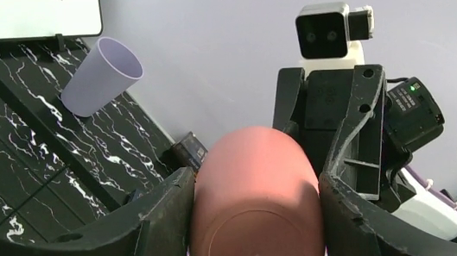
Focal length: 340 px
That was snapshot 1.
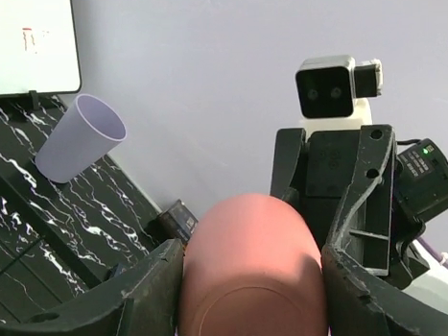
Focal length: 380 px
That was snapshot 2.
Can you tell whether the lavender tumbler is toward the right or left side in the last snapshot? Left
